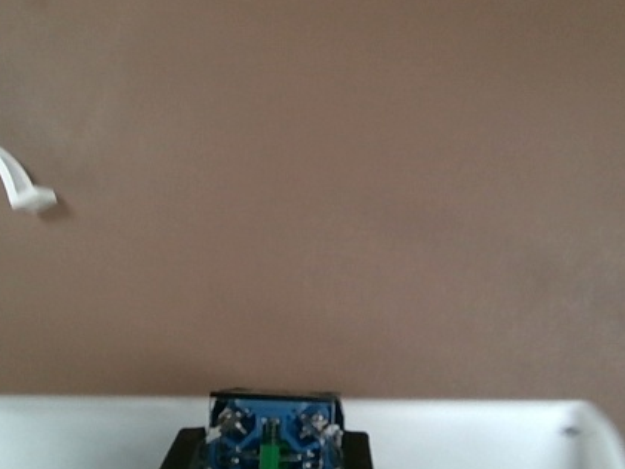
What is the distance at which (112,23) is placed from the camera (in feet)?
1.613

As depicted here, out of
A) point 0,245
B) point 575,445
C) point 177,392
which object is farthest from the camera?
point 0,245

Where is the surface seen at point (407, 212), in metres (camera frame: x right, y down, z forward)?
(0.070, -0.016, 0.423)

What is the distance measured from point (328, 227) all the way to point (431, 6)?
191 mm

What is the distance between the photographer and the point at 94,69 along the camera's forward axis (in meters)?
0.486

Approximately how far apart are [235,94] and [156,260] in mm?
146

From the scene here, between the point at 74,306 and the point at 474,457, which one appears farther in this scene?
the point at 74,306

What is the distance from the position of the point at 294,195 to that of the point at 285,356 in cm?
12.1

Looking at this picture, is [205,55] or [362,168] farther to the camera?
[205,55]

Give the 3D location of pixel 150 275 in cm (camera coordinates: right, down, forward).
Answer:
(-12.5, 3.2, 44.4)

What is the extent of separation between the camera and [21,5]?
509mm

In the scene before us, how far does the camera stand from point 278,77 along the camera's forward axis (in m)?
0.459

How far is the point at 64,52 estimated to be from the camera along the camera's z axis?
0.493 m

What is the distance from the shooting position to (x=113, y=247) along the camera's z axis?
0.453m

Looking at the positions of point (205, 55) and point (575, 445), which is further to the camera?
point (205, 55)

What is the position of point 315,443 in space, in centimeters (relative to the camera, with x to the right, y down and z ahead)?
(0.1, 5.5, 15.0)

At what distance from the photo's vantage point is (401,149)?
1.422 feet

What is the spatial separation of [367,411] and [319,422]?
1.85 inches

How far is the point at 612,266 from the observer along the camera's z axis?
39.5 centimetres

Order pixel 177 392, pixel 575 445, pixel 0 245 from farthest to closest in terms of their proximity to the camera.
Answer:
pixel 0 245
pixel 177 392
pixel 575 445

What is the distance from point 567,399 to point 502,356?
0.166 feet

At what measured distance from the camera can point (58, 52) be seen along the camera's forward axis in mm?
494

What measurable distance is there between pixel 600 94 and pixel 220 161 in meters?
0.287
